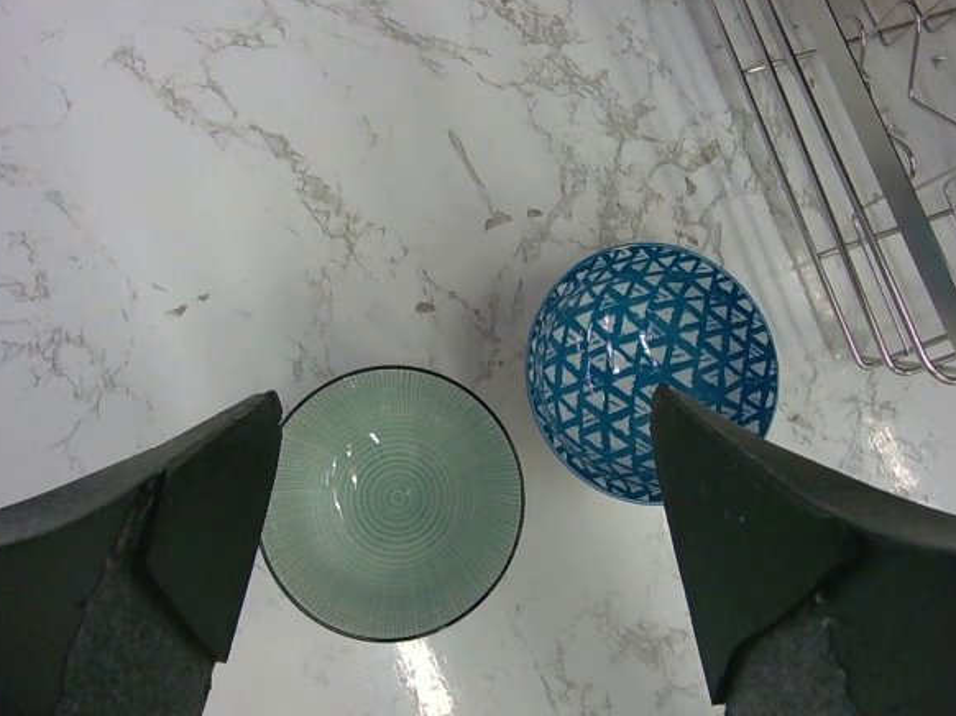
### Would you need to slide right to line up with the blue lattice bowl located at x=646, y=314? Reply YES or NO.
YES

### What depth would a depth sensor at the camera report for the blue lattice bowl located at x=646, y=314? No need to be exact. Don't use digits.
three hundred thirty-four millimetres

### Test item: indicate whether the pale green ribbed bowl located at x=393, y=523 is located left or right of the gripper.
left

